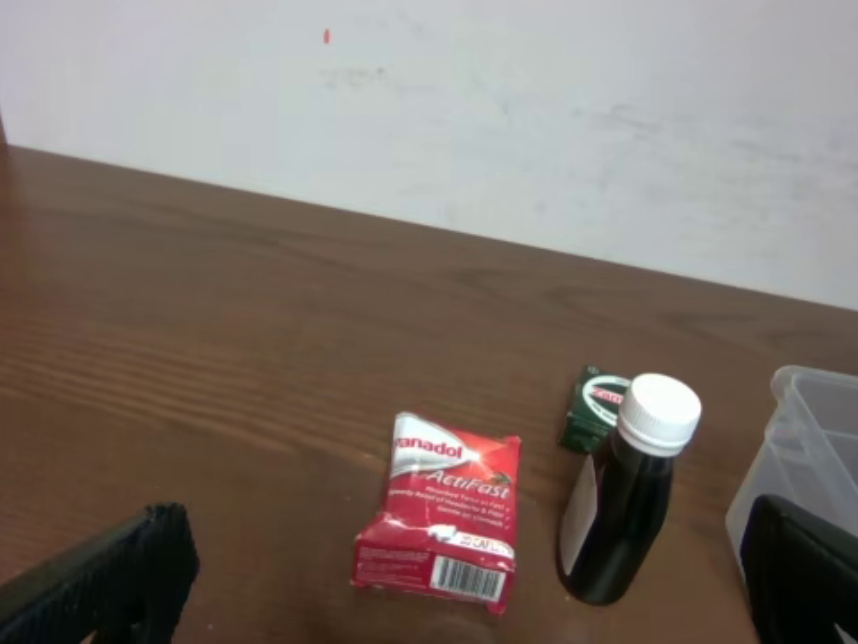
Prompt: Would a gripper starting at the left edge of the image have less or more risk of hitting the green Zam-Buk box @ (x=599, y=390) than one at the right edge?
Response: less

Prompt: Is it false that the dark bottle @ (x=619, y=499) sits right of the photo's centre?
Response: no

